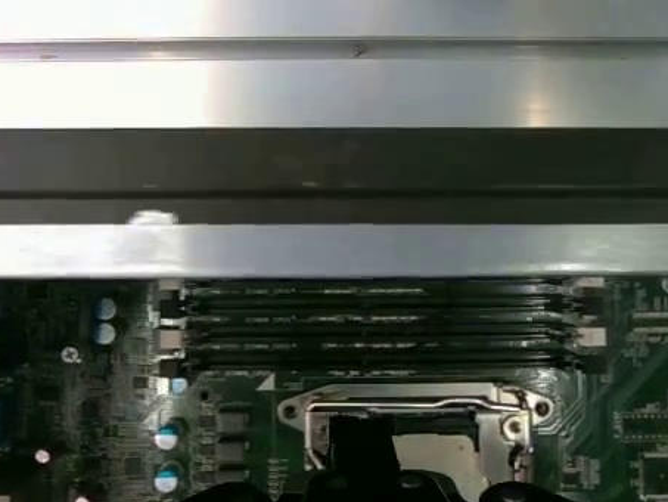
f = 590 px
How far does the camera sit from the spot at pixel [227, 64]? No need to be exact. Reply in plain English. The estimated depth of the spot at pixel [227, 64] from the camera is 251 mm.
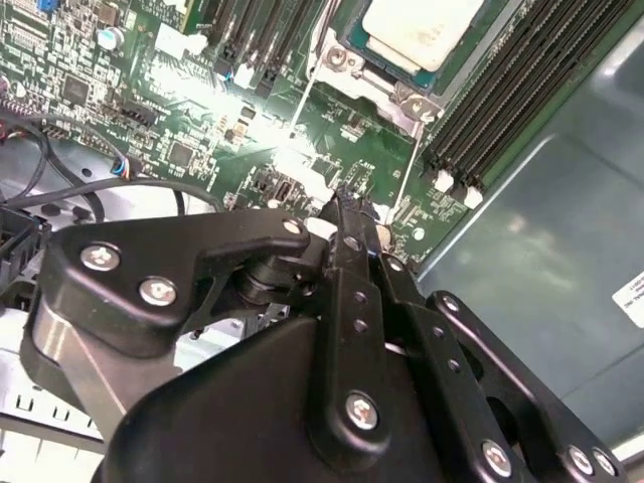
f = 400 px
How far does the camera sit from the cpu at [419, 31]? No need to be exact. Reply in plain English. The estimated depth of the cpu at [419, 31] from the camera is 178 mm.
